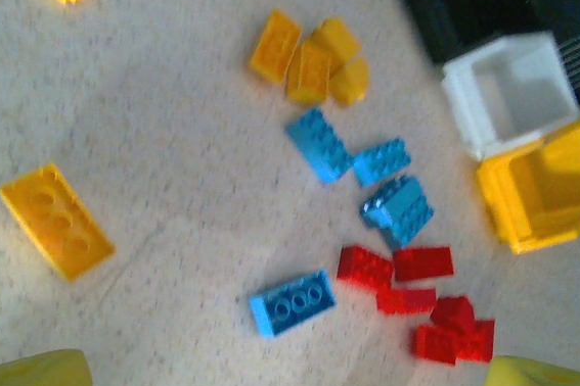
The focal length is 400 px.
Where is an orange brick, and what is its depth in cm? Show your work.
Position in the image: (54, 222)
Endpoints: (23, 175), (89, 268)
Span in pixels = √((89 - 23)² + (268 - 175)²) = 114 px
Actual span ≈ 6.3 cm
Depth = focal length · actual span / span in pixels = 400 · 6.3 / 114 = 22.1 cm
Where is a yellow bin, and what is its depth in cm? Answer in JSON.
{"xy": [546, 187], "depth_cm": 57.2}
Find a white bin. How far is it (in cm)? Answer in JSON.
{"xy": [510, 91], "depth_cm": 57.6}
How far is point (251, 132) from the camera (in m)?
0.334
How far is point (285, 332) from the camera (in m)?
0.315
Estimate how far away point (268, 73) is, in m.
0.330
